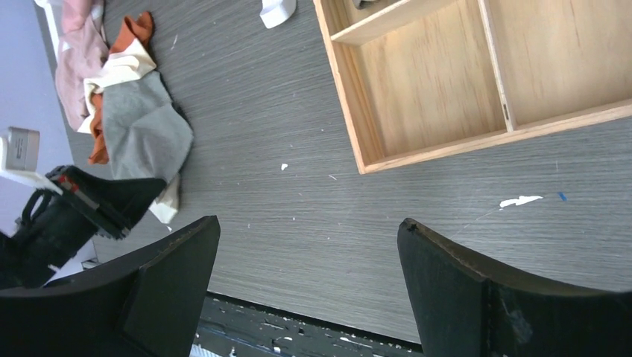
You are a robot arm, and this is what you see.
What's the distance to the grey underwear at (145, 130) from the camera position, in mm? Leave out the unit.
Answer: 471
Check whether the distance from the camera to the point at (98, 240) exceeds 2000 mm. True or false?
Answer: False.
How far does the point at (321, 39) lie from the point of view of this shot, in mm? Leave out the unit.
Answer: 317
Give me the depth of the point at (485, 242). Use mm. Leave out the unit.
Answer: 272
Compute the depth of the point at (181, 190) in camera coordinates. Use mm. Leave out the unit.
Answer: 497
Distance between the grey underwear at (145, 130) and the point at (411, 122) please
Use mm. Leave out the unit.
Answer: 382
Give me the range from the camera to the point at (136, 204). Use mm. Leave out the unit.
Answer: 407
